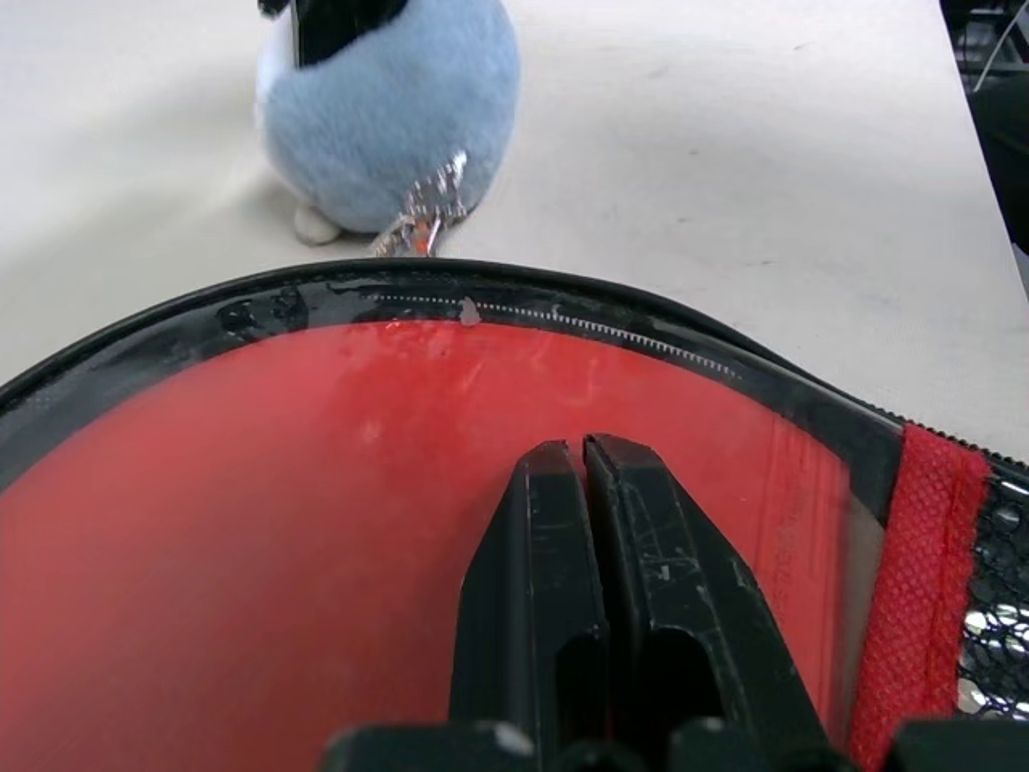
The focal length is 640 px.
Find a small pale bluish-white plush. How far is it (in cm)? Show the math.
Pixel: (359, 124)
Edge pixels: (260, 132), (514, 106)
Size in pixels = sqrt((514 - 260)^2 + (132 - 106)^2) = 255 px
True size: about 7.0 cm
Distance = focal length * true size / size in pixels = 640 * 7.0 / 255 = 17.6 cm
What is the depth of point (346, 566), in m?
0.098
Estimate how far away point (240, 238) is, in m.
0.188
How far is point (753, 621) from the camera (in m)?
0.062
